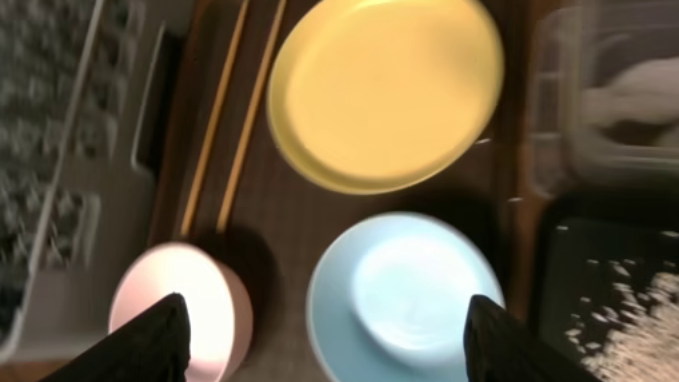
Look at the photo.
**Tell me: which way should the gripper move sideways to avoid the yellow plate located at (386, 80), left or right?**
Left

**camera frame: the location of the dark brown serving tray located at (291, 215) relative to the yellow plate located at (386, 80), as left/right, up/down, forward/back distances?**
Left: 7.7 centimetres, down: 11.0 centimetres, forward: 0.7 centimetres

